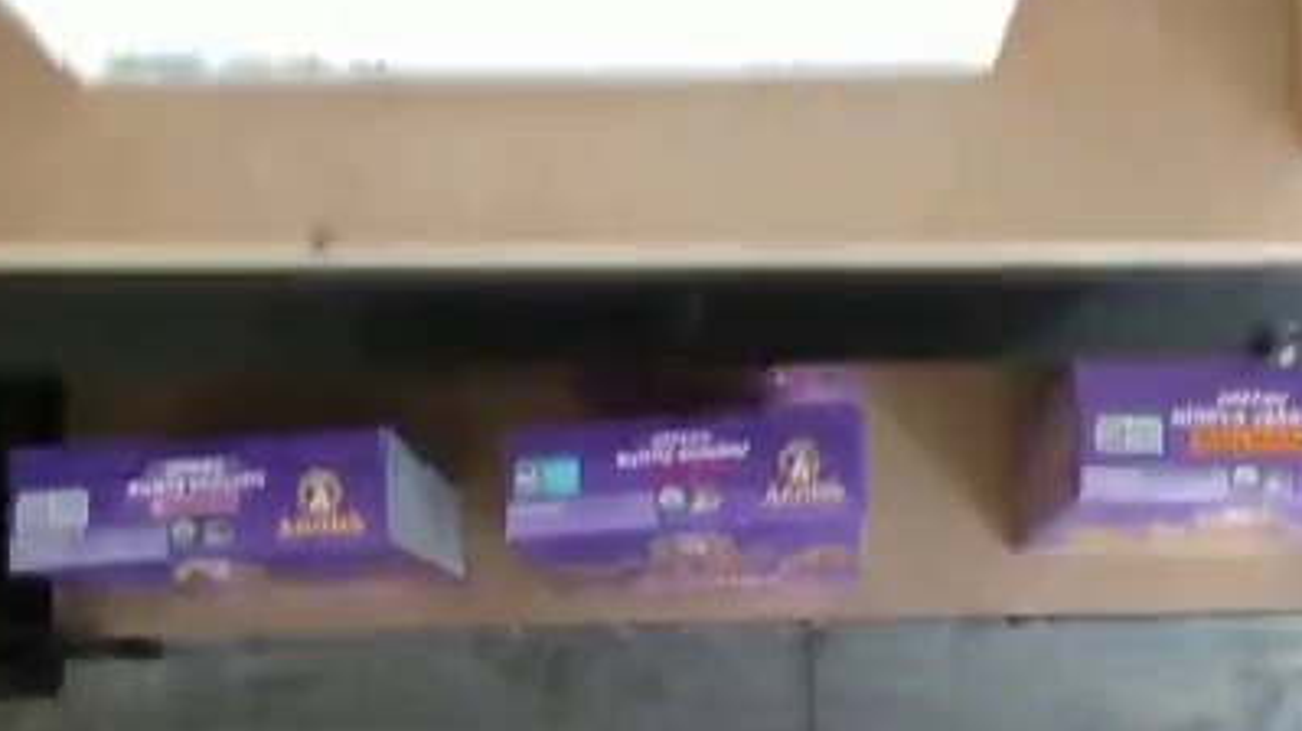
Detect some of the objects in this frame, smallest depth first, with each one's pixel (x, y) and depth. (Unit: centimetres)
1. purple snack box: [321, 504]; 74.4 cm
2. purple snack box: [778, 494]; 75.3 cm
3. purple snack box: [654, 389]; 91.3 cm

